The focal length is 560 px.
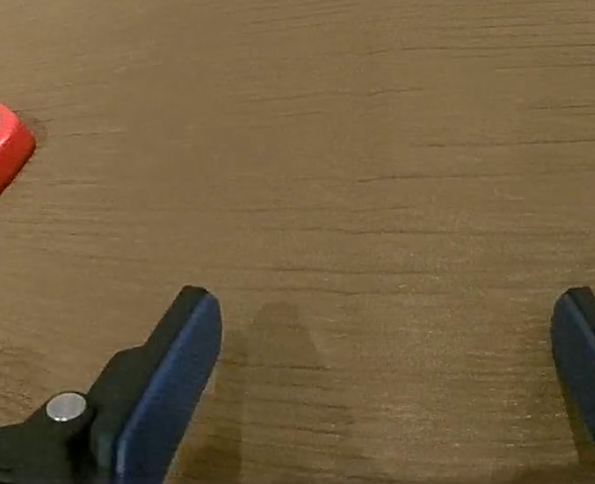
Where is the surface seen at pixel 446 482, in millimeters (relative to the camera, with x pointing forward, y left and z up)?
(114, -31, -55)

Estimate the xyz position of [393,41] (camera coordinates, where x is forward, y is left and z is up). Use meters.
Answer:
(0.193, -0.035, 0.074)

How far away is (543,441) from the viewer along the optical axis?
0.112m

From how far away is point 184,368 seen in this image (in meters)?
0.105

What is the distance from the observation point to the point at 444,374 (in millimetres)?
128

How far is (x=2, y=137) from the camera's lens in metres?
0.210

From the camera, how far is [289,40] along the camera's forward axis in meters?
0.212

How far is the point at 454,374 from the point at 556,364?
0.079ft

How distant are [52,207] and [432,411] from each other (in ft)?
0.504

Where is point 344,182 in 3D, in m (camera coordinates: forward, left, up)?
(0.167, -0.014, 0.018)

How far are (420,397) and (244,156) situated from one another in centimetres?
9.8

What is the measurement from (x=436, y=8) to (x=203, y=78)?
0.097 m

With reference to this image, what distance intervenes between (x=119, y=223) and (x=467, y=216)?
113mm

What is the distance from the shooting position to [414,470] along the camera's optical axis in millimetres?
118

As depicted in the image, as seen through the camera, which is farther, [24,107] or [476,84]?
[24,107]

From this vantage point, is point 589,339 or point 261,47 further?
point 261,47

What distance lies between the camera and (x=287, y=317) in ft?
0.489

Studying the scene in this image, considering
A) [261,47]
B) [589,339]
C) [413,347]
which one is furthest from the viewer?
[261,47]

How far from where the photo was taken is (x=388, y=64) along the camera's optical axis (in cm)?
18.8

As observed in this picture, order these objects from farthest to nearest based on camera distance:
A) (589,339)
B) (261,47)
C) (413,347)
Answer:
(261,47) > (413,347) > (589,339)

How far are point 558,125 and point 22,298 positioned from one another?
0.615 feet

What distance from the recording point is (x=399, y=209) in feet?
0.511
